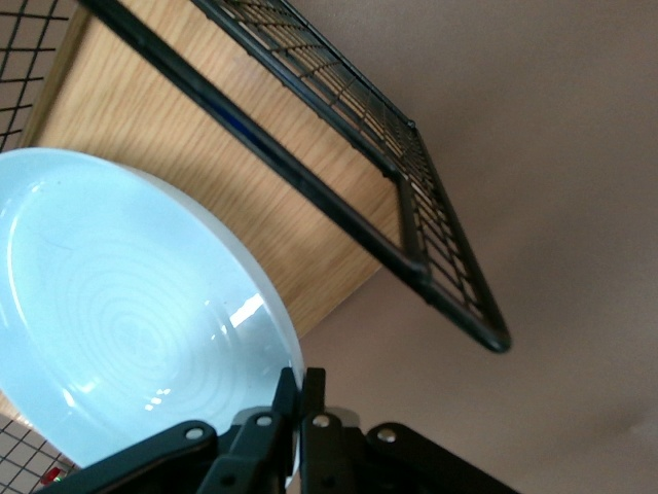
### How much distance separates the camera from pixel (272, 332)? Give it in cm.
About 16.1 centimeters.

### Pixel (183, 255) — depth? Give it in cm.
About 16.3 centimeters.

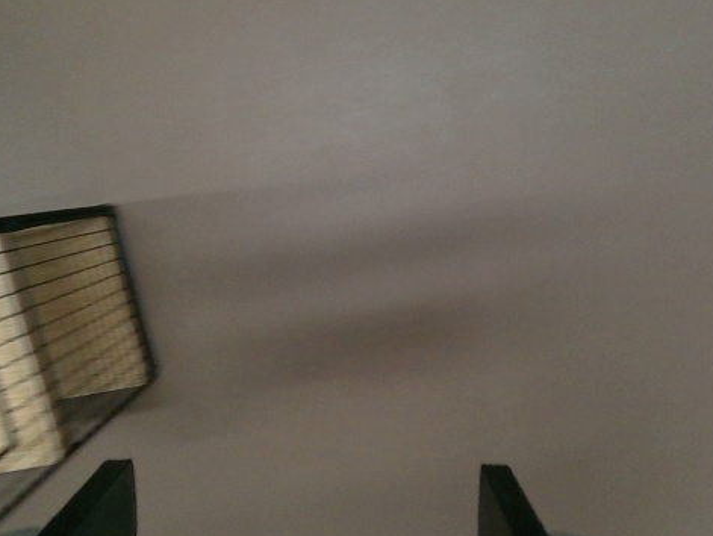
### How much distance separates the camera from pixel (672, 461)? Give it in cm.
About 51.6 centimeters.

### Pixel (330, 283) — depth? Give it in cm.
About 50.9 centimeters.

